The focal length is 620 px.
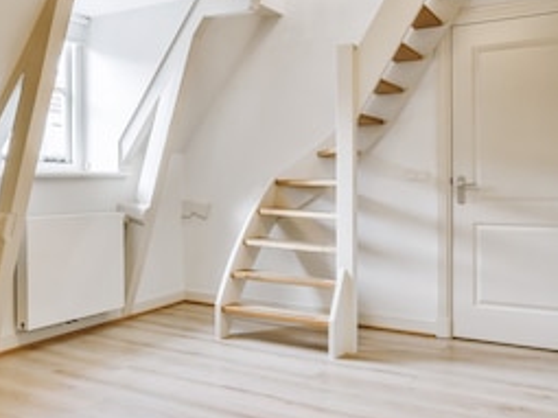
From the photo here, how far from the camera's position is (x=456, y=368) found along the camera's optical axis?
3.51 m

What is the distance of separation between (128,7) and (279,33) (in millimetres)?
1114

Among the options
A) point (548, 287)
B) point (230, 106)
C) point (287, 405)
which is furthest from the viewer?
point (230, 106)

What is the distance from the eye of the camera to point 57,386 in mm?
2929

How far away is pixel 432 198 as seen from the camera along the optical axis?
13.7ft

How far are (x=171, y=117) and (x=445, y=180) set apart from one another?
71.9 inches

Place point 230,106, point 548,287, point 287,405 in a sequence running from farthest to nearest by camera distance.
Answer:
1. point 230,106
2. point 548,287
3. point 287,405

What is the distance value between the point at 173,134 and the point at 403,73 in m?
1.57

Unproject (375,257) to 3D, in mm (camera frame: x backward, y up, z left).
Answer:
(-4354, -320, -611)

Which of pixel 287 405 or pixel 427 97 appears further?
pixel 427 97

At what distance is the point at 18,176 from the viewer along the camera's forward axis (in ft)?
10.1

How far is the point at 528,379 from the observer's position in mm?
3379

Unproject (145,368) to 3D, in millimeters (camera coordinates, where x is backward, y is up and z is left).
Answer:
(-3261, -855, 728)

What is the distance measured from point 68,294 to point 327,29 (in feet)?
8.28

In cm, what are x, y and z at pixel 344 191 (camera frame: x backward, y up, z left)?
(-375, 11, -36)

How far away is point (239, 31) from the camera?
4545 millimetres

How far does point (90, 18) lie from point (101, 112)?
70cm

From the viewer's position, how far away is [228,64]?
15.3 ft

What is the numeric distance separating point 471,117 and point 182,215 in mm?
2273

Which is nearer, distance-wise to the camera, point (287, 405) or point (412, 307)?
point (287, 405)

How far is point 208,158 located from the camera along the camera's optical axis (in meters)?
4.92

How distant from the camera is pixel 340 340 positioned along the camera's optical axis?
142 inches

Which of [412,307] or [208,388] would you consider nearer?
[208,388]
